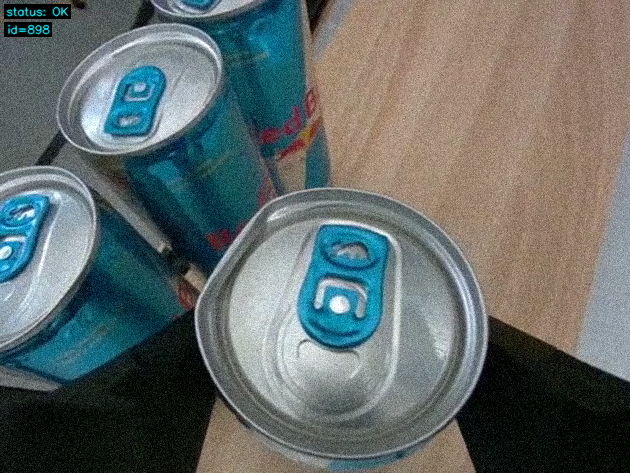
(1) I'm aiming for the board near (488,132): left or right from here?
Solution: To center on the board near (488,132), the arm must translate right.
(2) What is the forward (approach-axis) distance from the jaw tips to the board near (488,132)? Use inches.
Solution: Along the tool axis, the board near (488,132) sits beyond the tool tip by 6.5 inches.
